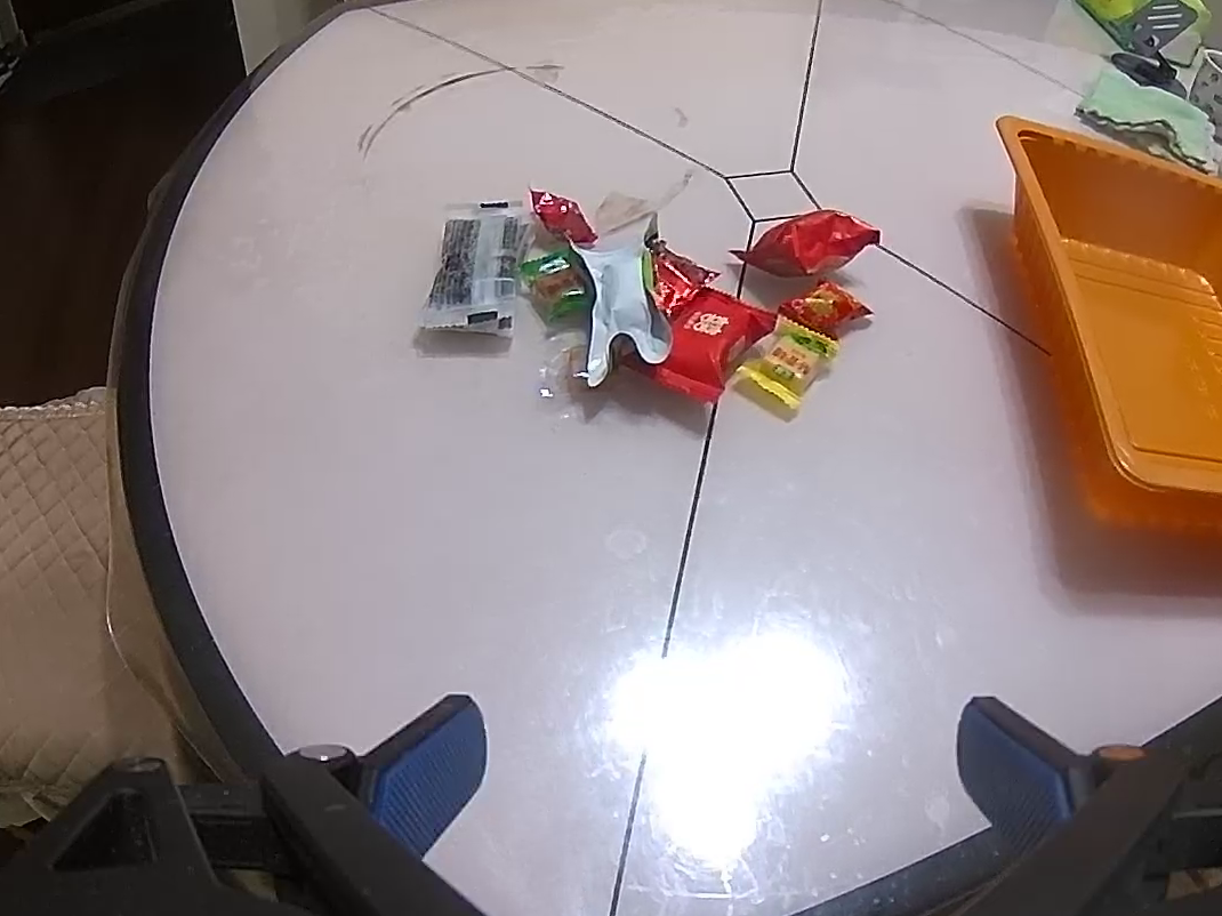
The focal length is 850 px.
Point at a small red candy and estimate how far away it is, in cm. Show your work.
Location: (811, 244)
Endpoints: (748, 266), (870, 226)
Size in pixels = sqrt((870 - 748)**2 + (266 - 226)**2) = 128 px
Actual size ~ 6.9 cm
Depth = focal length * actual size / size in pixels = 850 * 6.9 / 128 = 45.8 cm
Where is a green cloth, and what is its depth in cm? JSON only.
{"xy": [1154, 121], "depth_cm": 59.3}
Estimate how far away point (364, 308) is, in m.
0.400
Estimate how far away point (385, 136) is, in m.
0.487
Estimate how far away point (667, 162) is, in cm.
49.7
